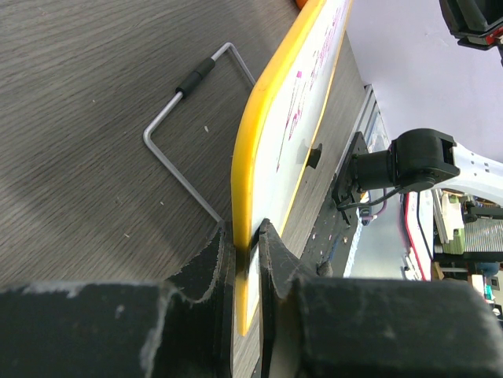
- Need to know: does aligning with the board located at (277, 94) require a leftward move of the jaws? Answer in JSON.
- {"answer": false}
